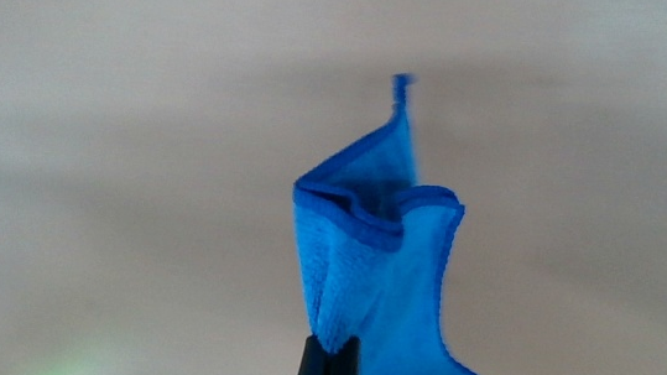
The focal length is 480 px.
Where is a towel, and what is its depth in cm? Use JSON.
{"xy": [374, 232], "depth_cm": 14.1}
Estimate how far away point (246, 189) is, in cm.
49.5
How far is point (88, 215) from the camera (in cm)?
61.7
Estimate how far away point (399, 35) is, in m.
0.389
